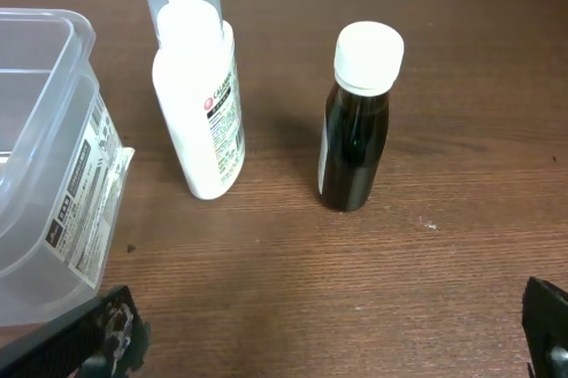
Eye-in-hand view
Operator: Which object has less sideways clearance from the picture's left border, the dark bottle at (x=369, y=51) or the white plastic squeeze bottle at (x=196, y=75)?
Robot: the white plastic squeeze bottle
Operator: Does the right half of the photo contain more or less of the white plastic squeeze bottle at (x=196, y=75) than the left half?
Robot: less
